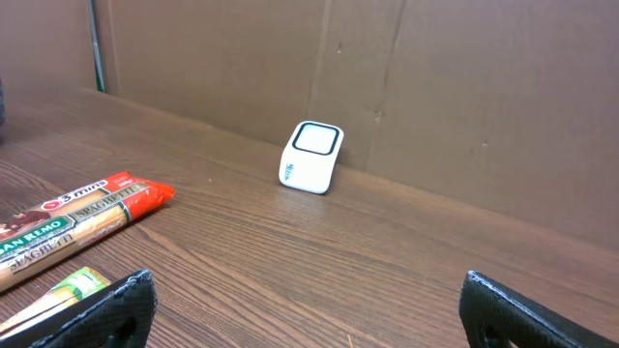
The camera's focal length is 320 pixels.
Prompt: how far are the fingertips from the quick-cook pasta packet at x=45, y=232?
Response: 13.6 inches

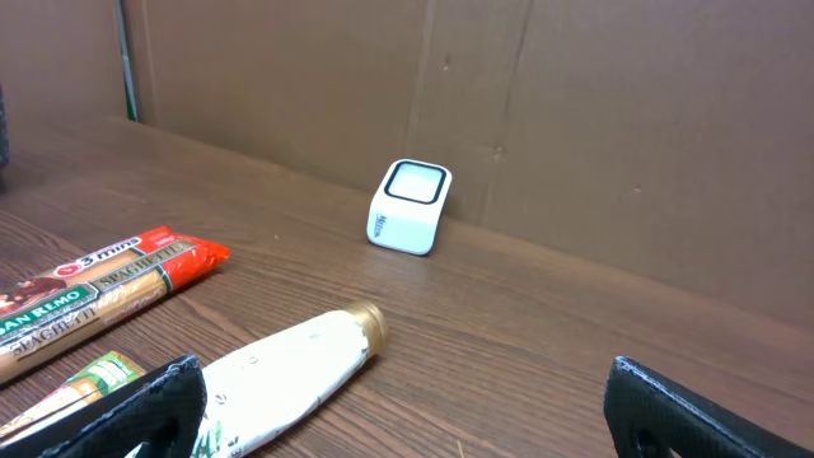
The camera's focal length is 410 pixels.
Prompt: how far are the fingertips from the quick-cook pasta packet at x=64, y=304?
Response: 13.7 inches

